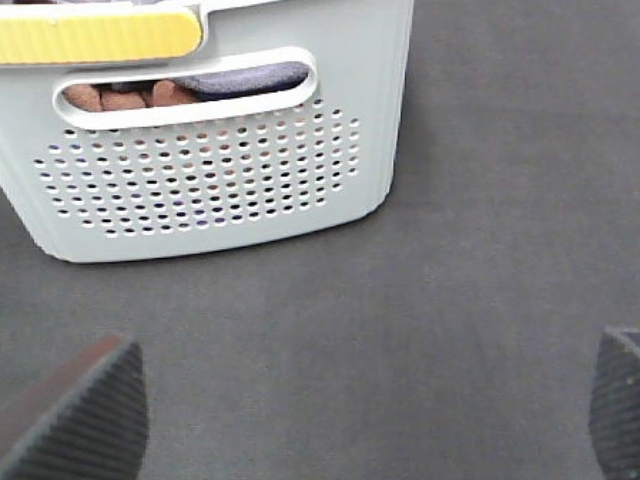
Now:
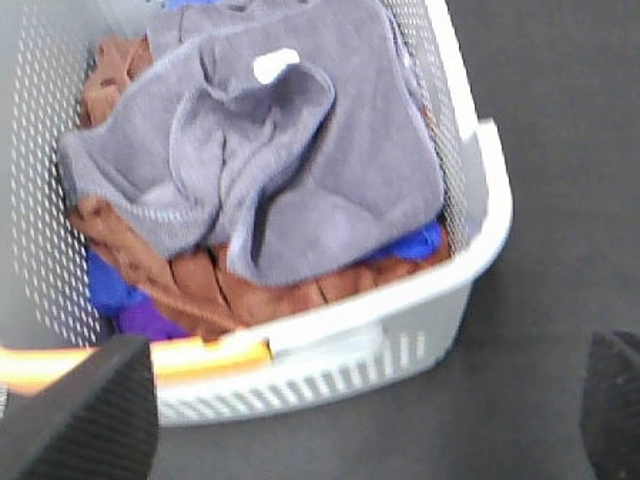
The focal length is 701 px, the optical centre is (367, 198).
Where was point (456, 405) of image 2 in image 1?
[388, 253]
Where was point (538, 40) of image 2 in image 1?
out of view
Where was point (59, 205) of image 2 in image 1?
out of view
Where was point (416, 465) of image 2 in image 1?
[346, 301]
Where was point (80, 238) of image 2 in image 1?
hidden
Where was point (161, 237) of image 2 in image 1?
hidden
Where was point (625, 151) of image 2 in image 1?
[548, 67]
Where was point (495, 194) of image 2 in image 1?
out of view
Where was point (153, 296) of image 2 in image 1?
hidden
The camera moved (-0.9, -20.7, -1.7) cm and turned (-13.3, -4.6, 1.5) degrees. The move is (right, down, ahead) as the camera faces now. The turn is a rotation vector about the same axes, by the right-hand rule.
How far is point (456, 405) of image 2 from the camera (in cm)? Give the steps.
Same point in image 1: (388, 253)
Lens distortion: small
Without the rotation = (388, 253) rotated by (13.3, 4.6, -1.5) degrees = (445, 88)
Disparity in y = 88 - 405 = -317 px
Pixels from centre = 88 - 198 = -110 px
Depth = (focal length · move down - pixels from centre · move ahead) / disparity = (701 · (-20.7) - (-110) · (-1.7)) / (-317) = (-14510.7 - 187) / (-317) = -14697.7 / (-317) = 46.4 cm
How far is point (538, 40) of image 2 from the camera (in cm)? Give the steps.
Same point in image 1: out of view, so can't triangulate
Depth by eye ≈ 60.3 cm
